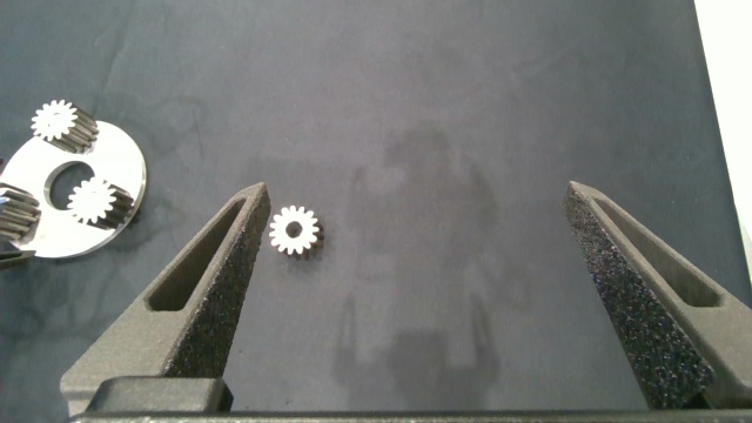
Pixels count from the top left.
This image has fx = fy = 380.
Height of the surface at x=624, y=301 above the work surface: 9 inches.
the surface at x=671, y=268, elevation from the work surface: 10 inches.
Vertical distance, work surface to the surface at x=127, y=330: 10 inches.
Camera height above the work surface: 13 inches.
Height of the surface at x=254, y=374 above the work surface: 0 inches.
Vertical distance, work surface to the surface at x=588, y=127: 0 inches.
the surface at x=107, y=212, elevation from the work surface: 1 inch.
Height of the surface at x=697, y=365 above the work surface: 10 inches.
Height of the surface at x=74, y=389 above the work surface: 11 inches.
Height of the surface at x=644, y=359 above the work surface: 10 inches.
